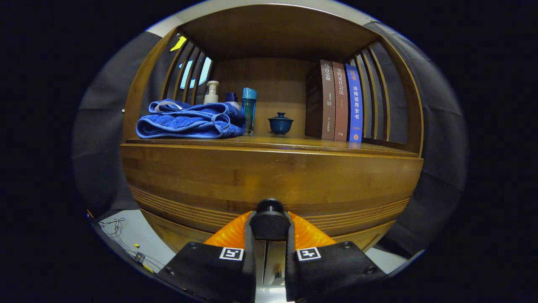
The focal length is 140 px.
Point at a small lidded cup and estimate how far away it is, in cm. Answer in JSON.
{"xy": [280, 123], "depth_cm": 36.5}
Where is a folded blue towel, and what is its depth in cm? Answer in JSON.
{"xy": [189, 121], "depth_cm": 15.9}
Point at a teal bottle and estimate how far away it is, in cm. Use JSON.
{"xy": [249, 109], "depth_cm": 33.9}
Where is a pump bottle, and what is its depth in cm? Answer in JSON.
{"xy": [211, 92], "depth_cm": 33.3}
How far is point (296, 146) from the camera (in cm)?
13.8
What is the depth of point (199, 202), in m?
0.139
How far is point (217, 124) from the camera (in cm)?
17.0
